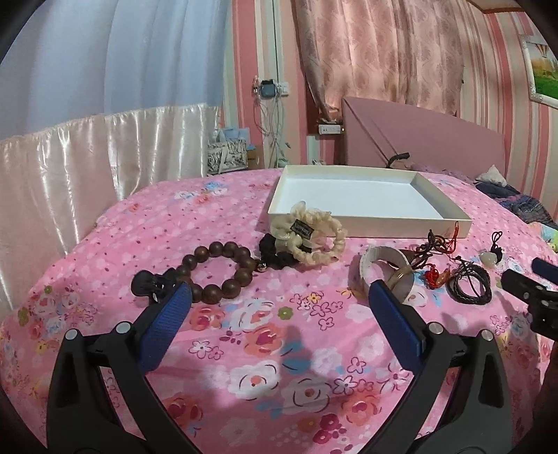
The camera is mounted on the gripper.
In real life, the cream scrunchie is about ninety-one millimetres long.
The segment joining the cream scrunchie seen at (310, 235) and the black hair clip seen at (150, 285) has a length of one hundred seventy-eight millimetres.
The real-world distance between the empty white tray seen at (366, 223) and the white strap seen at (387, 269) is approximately sixty-five millimetres.
